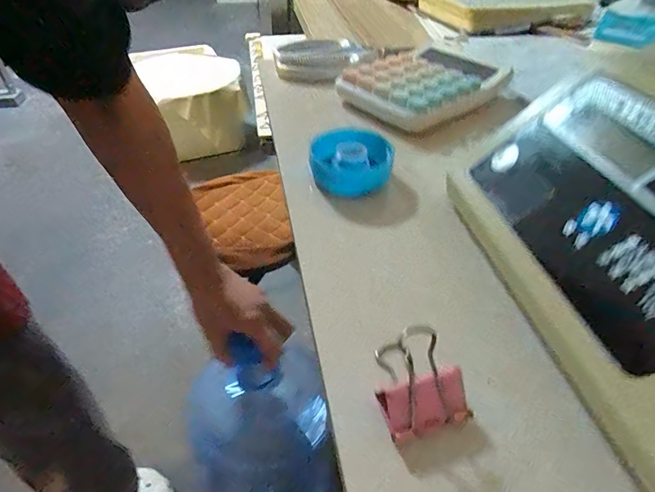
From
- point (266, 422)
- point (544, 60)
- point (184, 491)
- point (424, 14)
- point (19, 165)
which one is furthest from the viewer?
point (19, 165)

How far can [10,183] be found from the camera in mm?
2041

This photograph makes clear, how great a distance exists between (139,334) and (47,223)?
1.383m

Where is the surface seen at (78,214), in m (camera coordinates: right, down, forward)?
(-1.420, -0.177, 2.155)

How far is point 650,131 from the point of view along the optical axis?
0.171 meters

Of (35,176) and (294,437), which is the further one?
(35,176)

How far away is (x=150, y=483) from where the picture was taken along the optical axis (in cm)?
76.3

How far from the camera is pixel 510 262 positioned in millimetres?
186

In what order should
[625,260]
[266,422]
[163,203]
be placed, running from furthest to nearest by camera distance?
1. [266,422]
2. [163,203]
3. [625,260]

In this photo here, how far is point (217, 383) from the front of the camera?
3.677 feet

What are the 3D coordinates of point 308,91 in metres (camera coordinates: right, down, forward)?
(-0.019, -0.151, 0.379)

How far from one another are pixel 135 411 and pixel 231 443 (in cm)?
29.3

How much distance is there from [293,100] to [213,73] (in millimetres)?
1788

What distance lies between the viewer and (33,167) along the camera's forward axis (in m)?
2.098

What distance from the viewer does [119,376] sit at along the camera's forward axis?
1108 mm

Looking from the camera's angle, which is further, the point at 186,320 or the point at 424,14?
the point at 186,320

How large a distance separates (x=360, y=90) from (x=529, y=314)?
0.240m

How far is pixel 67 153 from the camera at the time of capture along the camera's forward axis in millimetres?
2200

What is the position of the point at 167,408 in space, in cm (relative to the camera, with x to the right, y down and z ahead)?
(-46.2, 46.5, 109.7)

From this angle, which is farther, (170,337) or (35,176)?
(35,176)

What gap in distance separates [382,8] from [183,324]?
96.5cm

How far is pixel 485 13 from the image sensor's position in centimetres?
60.7

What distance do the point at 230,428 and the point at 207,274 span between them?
80.4 centimetres
